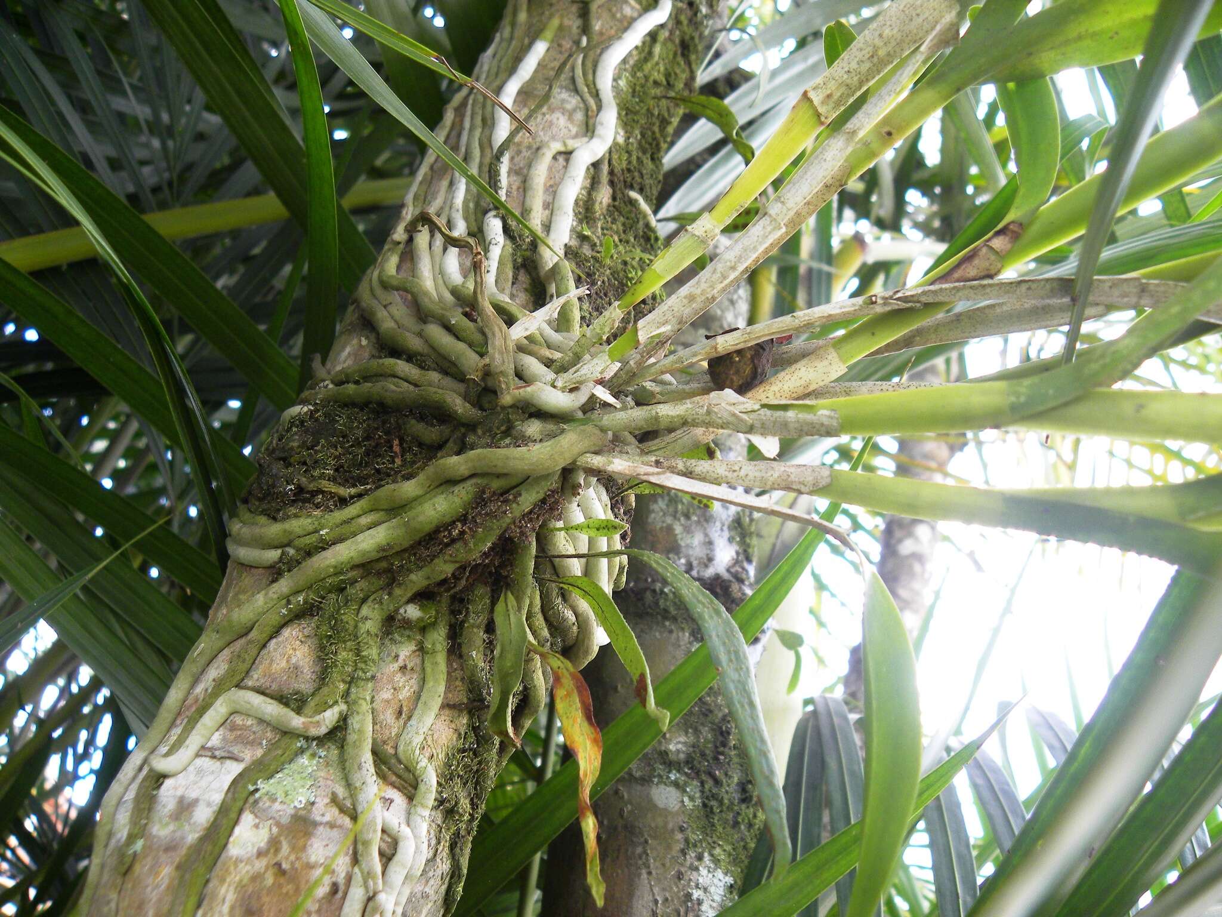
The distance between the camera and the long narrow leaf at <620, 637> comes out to 38 centimetres.
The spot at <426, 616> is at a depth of 38 centimetres.
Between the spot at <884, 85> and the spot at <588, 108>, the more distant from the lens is the spot at <588, 108>.
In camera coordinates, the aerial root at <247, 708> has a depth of 34 centimetres.
